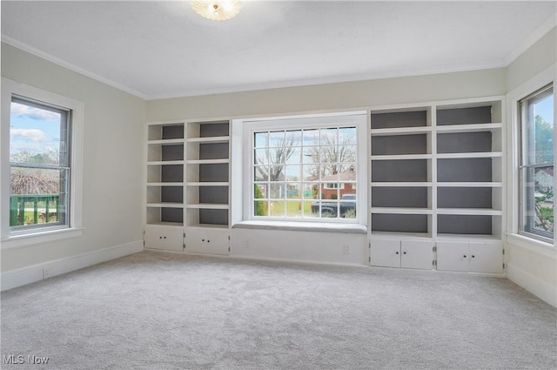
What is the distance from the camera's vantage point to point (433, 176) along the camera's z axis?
3.66 metres

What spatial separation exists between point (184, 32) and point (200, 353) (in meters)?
2.79

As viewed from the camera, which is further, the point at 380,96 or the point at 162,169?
the point at 162,169

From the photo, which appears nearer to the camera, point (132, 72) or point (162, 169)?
point (132, 72)

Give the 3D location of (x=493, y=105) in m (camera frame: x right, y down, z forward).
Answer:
(2.73, -1.01, 3.75)

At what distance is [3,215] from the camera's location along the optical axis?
298 cm

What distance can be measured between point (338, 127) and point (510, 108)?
6.88ft

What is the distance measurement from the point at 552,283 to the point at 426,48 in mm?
2589

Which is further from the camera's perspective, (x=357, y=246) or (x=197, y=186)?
(x=197, y=186)

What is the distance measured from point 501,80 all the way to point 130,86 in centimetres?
505

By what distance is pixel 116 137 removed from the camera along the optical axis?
437 centimetres

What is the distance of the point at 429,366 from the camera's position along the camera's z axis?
5.72 feet

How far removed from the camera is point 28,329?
2.16 metres

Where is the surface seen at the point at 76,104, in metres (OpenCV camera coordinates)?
(-2.59, -1.03, 3.76)

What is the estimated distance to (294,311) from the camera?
2.53 m

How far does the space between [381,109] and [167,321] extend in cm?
342

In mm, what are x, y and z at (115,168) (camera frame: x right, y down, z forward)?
(-2415, -245, 4355)

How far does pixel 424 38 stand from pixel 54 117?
4.32 m

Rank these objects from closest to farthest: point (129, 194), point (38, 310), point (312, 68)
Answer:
point (38, 310), point (312, 68), point (129, 194)

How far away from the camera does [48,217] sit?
3.55 m

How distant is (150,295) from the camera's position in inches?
113

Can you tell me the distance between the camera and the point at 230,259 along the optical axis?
14.2 ft

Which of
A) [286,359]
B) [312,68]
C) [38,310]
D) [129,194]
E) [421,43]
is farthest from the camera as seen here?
[129,194]
